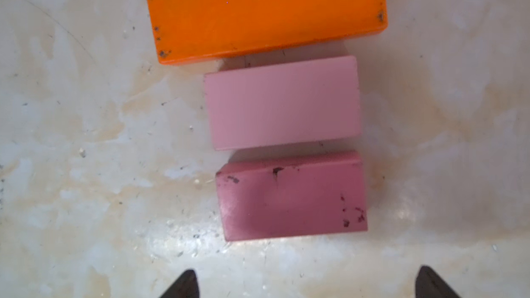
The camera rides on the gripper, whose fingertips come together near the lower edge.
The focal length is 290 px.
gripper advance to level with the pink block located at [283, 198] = 1.2 inches.
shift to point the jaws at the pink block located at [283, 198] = Left 0.3 inches, then up 0.5 inches.
